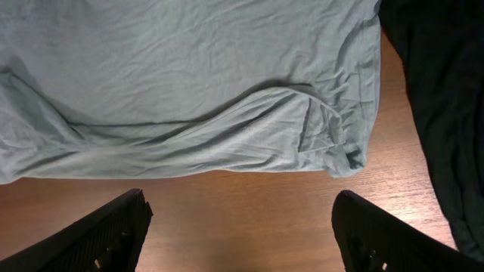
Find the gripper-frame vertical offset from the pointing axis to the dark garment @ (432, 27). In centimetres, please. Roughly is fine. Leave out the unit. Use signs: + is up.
7

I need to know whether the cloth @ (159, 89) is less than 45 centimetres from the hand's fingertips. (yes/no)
Yes

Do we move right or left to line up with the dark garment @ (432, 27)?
right

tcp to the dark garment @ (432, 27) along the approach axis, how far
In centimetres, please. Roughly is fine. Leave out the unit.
27

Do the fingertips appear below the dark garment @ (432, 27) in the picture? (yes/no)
Yes

